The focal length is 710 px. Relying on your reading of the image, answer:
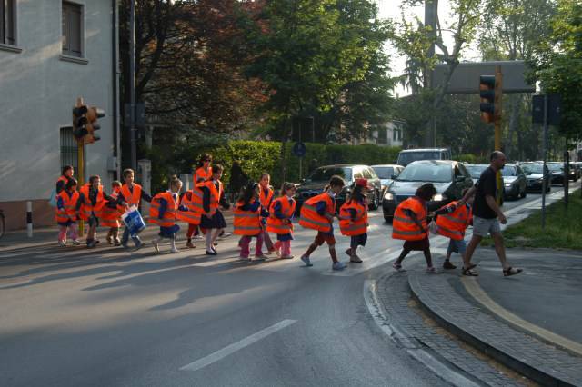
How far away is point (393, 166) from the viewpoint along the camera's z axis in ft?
96.1

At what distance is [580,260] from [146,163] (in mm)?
14182

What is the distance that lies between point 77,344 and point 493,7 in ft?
115

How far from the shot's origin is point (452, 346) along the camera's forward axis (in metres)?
6.35

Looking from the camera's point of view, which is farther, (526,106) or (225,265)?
(526,106)

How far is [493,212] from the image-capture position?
989cm

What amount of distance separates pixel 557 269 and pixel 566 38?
42.2ft

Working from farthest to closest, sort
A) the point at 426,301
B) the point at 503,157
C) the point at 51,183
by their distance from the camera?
the point at 51,183 > the point at 503,157 > the point at 426,301

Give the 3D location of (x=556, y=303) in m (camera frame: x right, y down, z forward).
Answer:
(2.96, 1.23, 7.87)

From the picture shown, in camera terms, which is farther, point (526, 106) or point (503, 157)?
point (526, 106)

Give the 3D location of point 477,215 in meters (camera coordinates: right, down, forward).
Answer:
(2.66, 0.32, 10.05)

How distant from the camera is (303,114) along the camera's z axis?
4088cm

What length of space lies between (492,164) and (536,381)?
206 inches

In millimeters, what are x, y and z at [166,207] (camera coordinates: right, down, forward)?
(-2273, 258, 12930)

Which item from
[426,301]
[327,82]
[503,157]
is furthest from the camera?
[327,82]

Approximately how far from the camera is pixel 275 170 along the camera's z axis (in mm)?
30812

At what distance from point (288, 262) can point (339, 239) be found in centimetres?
373

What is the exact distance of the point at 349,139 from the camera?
48.7 meters

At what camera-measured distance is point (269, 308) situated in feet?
26.2

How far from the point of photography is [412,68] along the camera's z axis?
75375 millimetres

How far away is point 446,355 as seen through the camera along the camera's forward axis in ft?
19.7

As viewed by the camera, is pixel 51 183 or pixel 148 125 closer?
pixel 51 183

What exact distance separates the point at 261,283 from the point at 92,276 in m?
2.50
